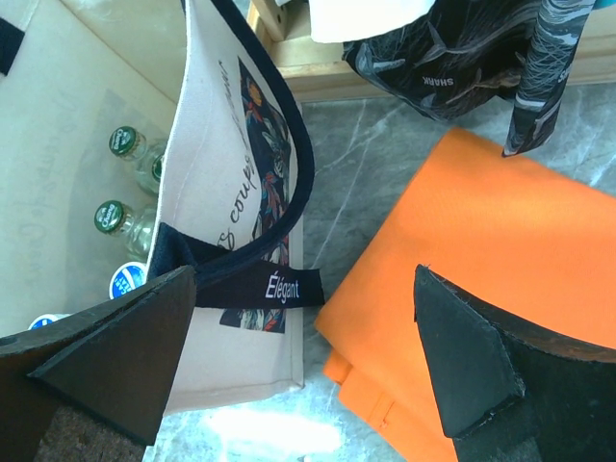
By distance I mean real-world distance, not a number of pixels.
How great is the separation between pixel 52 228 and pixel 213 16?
210mm

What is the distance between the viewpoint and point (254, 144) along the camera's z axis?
0.988 ft

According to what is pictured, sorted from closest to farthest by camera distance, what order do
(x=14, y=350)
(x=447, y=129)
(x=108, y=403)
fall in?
1. (x=14, y=350)
2. (x=108, y=403)
3. (x=447, y=129)

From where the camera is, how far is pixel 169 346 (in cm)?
12.5

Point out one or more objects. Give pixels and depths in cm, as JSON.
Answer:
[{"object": "bag", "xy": [481, 261], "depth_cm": 33.3}]

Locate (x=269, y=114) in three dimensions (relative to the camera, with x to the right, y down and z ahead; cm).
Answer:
(-4.3, -10.9, 35.9)

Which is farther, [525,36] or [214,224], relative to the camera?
[525,36]

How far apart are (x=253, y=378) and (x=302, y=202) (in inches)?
5.83

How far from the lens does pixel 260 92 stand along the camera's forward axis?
34.8 centimetres

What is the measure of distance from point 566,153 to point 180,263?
38.5 centimetres

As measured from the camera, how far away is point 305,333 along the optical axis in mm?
396

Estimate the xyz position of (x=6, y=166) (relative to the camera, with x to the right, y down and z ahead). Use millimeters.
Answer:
(-229, -46, 276)

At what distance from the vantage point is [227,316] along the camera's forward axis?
0.262m

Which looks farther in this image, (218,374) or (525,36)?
(525,36)

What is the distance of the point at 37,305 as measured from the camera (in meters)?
0.280

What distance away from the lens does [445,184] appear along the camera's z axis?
14.02 inches

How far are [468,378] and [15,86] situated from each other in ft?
1.189

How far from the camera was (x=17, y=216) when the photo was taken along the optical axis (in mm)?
278
